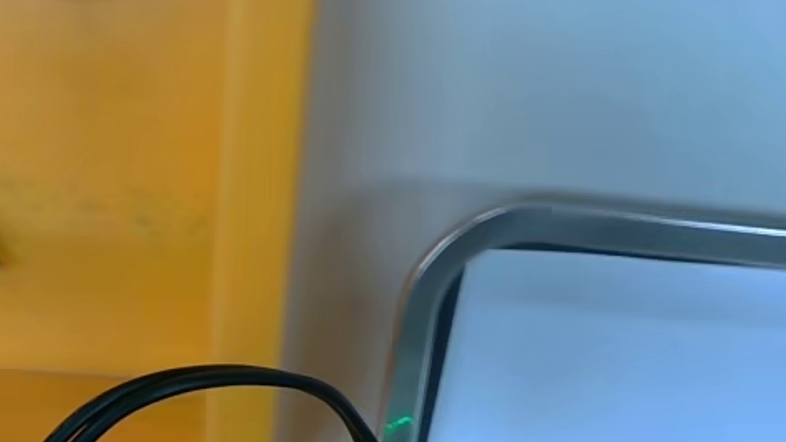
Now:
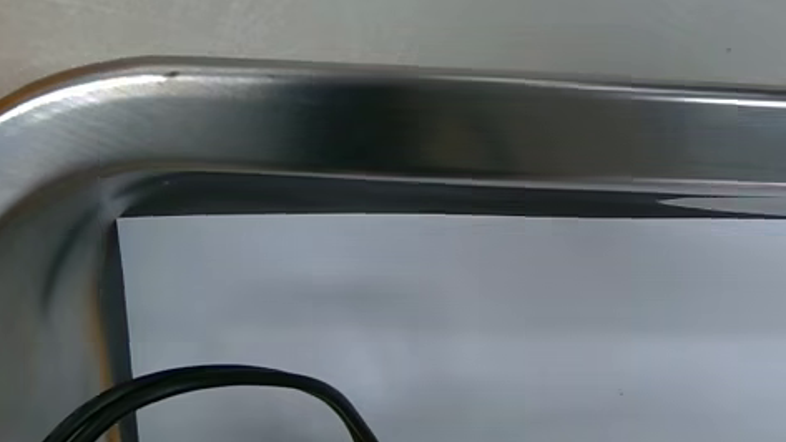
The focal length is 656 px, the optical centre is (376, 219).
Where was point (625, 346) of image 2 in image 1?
[679, 323]
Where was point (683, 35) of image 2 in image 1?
[724, 179]
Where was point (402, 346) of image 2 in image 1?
[574, 316]
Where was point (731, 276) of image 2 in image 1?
[735, 292]
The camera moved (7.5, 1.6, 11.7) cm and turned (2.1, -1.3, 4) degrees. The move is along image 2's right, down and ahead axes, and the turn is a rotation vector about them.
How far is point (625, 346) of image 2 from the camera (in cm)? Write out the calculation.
Match in image 1: (679, 323)
Lens distortion: small
Corrected for the turn = (679, 323) rotated by (-2.1, 1.3, -4) degrees = (707, 327)
Parallax in x = 707 − 625 = 82 px
Pixels from centre = 707 − 376 = 331 px
Depth = (focal length × move right − pixels from centre × move ahead) / parallax = (656 × 7.5 − 331 × 11.7) / 82 = (4920 − 3872.7) / 82 = 1047.3 / 82 = 12.8 cm
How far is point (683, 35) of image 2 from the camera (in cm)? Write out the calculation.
Match in image 1: (724, 179)
Lens distortion: small
Corrected for the turn = (724, 179) rotated by (-2.1, 1.3, -4) degrees = (740, 178)
Parallax in y = 178 − 35 = 143 px
Pixels from centre = 178 − 219 = -41 px
Depth = (focal length × move down − pixels from centre × move ahead) / parallax = (656 × 1.6 − (-41) × 11.7) / 143 = (1049.6 − (-479.7)) / 143 = 1529.3 / 143 = 10.7 cm
